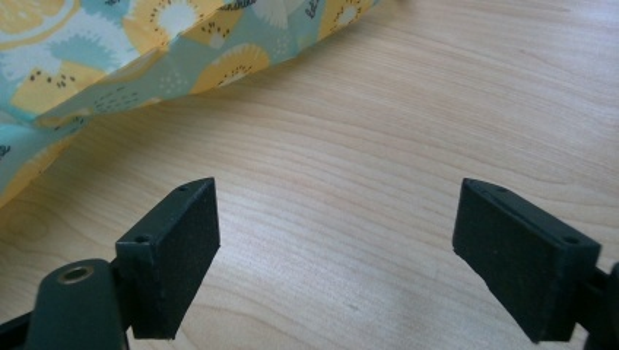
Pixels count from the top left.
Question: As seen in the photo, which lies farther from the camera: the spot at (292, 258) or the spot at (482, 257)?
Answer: It's the spot at (292, 258).

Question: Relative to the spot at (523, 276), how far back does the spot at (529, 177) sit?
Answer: 3.3 inches more distance.

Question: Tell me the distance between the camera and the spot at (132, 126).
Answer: The depth is 7.5 inches.

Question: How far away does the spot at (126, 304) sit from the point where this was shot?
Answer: The spot at (126, 304) sits about 2.6 inches away.

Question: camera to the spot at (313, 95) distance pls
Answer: Looks like 7.8 inches.

